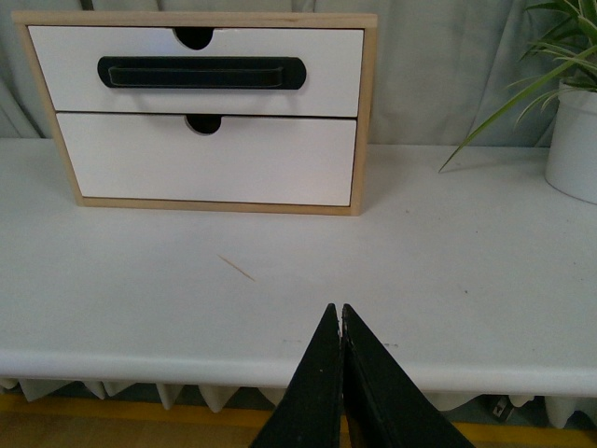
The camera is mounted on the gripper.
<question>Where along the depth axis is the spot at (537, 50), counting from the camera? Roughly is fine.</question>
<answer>Approximately 54 cm.</answer>
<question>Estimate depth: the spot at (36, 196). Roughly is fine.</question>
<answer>Approximately 49 cm.</answer>
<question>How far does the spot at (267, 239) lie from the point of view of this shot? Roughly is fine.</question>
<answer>Approximately 40 cm.</answer>
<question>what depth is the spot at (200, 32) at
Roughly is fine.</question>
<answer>Approximately 35 cm.</answer>
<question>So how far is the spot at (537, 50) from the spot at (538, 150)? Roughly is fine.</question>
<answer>Approximately 16 cm.</answer>
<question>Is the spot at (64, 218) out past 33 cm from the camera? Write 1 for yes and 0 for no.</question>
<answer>1</answer>
